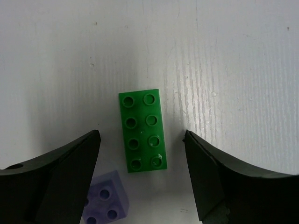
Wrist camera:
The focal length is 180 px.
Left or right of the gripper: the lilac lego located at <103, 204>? Left
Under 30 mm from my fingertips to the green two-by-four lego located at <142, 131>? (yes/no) Yes
